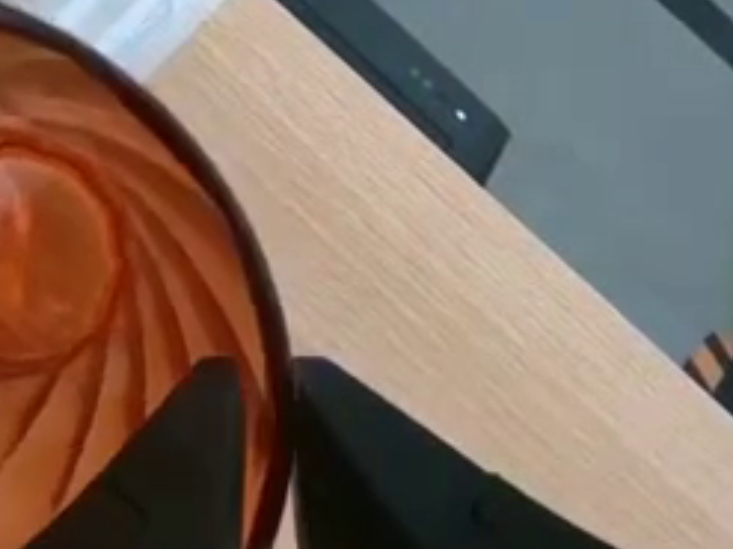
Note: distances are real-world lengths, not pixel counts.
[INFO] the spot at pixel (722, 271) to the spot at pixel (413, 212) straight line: 130.1cm.
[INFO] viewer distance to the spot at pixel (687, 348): 144.8cm.
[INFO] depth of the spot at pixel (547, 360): 29.2cm.
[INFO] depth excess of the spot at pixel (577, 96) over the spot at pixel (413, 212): 117.7cm.
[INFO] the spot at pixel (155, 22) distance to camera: 26.7cm.
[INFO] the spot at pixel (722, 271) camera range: 149.2cm.
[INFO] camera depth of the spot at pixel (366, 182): 28.1cm.
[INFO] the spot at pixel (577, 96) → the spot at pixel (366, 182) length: 124.0cm.
